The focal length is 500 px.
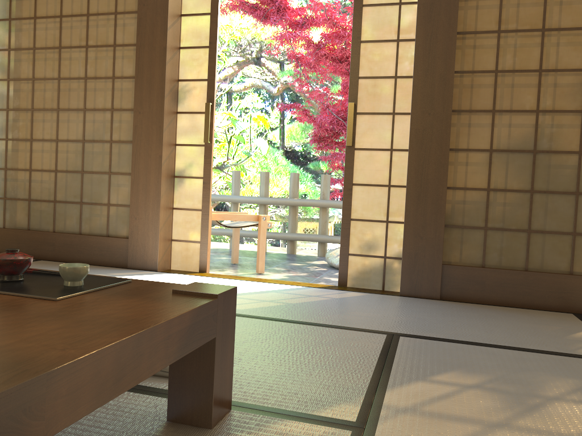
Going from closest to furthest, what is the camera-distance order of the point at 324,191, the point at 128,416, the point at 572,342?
the point at 128,416, the point at 572,342, the point at 324,191

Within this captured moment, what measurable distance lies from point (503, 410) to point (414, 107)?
2173 mm

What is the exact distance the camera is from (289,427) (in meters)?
1.33

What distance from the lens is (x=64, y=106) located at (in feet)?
13.4

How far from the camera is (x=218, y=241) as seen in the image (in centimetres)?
984

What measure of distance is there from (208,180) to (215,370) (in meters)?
2.70

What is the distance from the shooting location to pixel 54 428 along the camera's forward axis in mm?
733

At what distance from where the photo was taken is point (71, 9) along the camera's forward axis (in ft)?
13.3

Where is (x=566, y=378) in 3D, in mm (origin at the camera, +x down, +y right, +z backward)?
(583, 999, -1829)

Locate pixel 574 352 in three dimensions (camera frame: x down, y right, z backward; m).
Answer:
(0.58, 1.22, -2.17)

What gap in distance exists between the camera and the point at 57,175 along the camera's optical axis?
162 inches

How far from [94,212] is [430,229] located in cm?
260

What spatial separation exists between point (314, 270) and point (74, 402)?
169 inches

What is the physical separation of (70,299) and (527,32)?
3105 mm

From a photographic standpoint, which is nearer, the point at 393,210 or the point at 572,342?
the point at 572,342

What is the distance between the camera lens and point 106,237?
13.0ft

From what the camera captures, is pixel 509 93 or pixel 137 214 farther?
pixel 137 214

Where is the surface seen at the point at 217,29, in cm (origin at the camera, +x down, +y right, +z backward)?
(-143, -55, -382)

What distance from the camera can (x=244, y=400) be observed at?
58.4 inches

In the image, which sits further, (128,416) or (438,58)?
(438,58)

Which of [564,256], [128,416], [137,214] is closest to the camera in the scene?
[128,416]

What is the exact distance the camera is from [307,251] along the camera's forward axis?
7.71m

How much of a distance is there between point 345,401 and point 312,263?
13.2 feet
